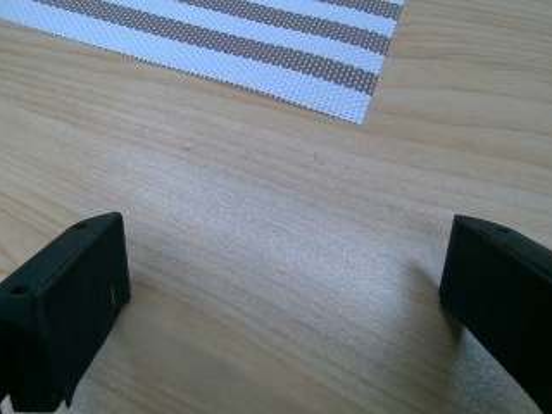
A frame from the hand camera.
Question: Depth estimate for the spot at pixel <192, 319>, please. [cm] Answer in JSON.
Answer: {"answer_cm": 9.6}

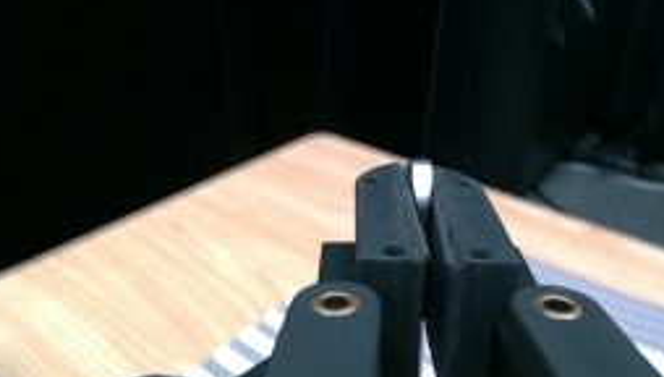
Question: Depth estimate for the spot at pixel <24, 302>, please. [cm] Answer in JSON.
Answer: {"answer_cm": 43.4}

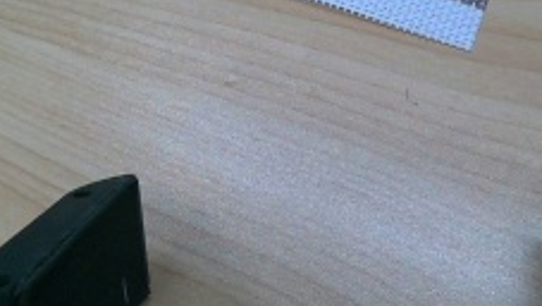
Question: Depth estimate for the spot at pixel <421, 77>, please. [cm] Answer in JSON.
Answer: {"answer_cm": 12.2}

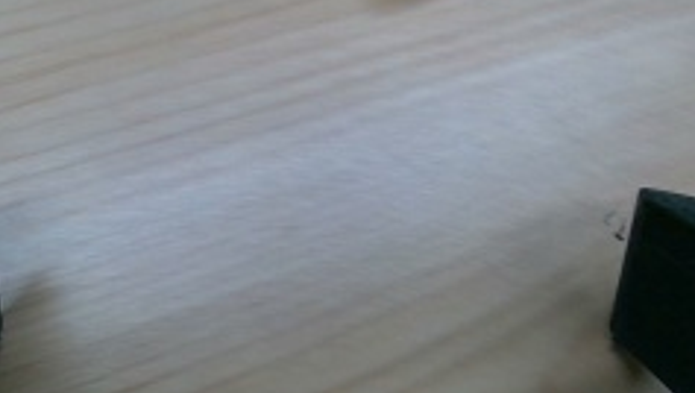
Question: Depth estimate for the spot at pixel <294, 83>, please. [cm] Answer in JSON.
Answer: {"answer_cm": 11.6}

